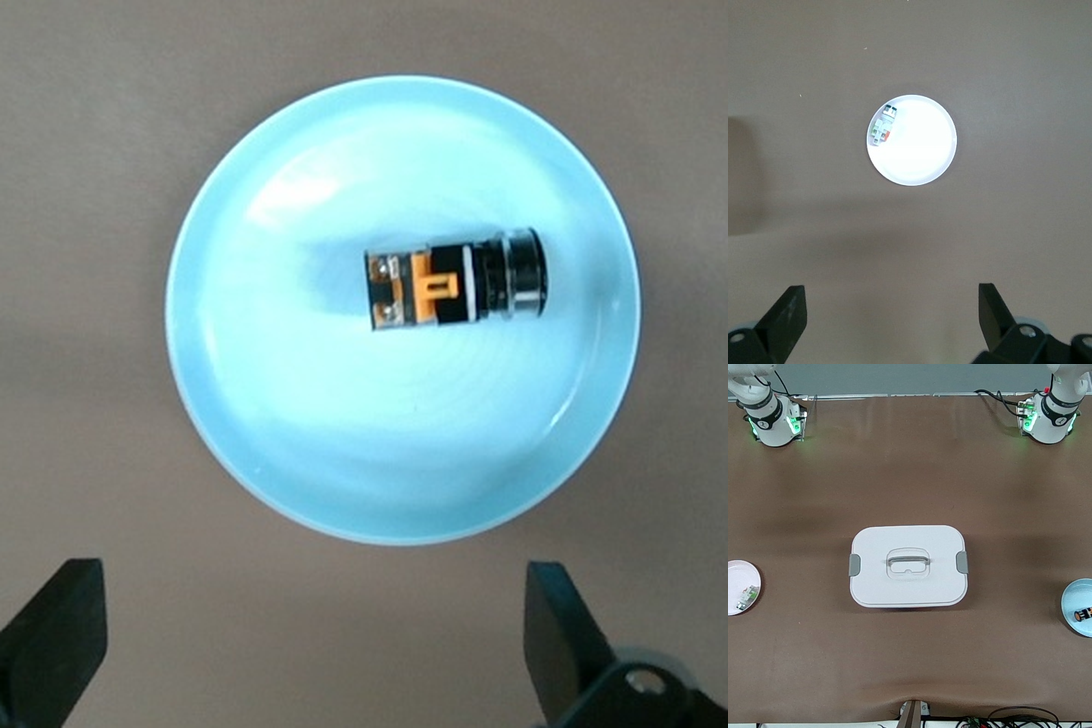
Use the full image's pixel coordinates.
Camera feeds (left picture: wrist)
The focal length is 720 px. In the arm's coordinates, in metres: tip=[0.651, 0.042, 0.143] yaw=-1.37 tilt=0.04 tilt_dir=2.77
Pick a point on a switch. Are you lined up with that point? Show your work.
Switch: at (460, 280)
Spot straight below the gripper: (343, 437)
Gap right in the image ≈ 0.045 m
Gap up in the image ≈ 0.067 m
Image right, in the arm's axes = (cos(yaw), sin(yaw)) = (cos(-1.37), sin(-1.37)) = (0.199, -0.980)
Image up, in the arm's axes = (-sin(yaw), cos(yaw)) = (0.980, 0.199)
Move = gap right × image right + gap up × image up = 0.045 × (0.199, -0.980) + 0.067 × (0.980, 0.199) = (0.075, -0.031) m
Goal = tip + move = (0.651, 0.042) + (0.075, -0.031) = (0.726, 0.011) m
Distance to move = √(0.075² + (-0.031)²) = 0.081 m
Lined up (within 0.02 m)? 0.081 ≥ 0.02, so no
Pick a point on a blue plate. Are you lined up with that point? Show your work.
Blue plate: at (243, 415)
Spot straight below the gripper: (343, 437)
Gap right in the image ≈ -0.041 m
Gap up in the image ≈ 0.011 m
Image right, in the arm's axes = (cos(yaw), sin(yaw)) = (cos(-1.37), sin(-1.37)) = (0.199, -0.980)
Image up, in the arm's axes = (-sin(yaw), cos(yaw)) = (0.980, 0.199)
Move = gap right × image right + gap up × image up = -0.041 × (0.199, -0.980) + 0.011 × (0.980, 0.199) = (0.003, 0.042) m
Goal = tip + move = (0.651, 0.042) + (0.003, 0.042) = (0.654, 0.084) m
Distance to move = √(0.003² + 0.042²) = 0.042 m
Lined up (within 0.02 m)? 0.042 ≥ 0.02, so no
